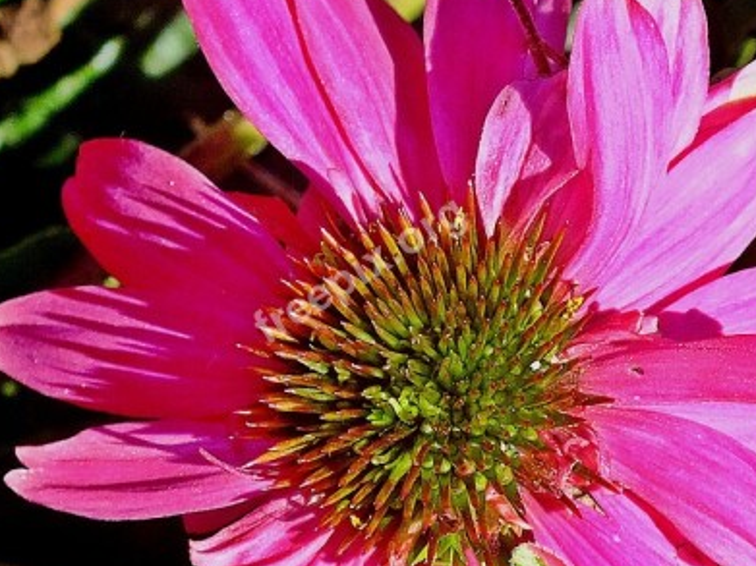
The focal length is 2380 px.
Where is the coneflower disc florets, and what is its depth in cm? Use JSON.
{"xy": [424, 381], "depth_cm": 21.5}
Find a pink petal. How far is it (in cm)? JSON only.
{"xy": [478, 2], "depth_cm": 20.4}
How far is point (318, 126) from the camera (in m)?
0.21
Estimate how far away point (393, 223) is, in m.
0.21
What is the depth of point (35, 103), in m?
0.25
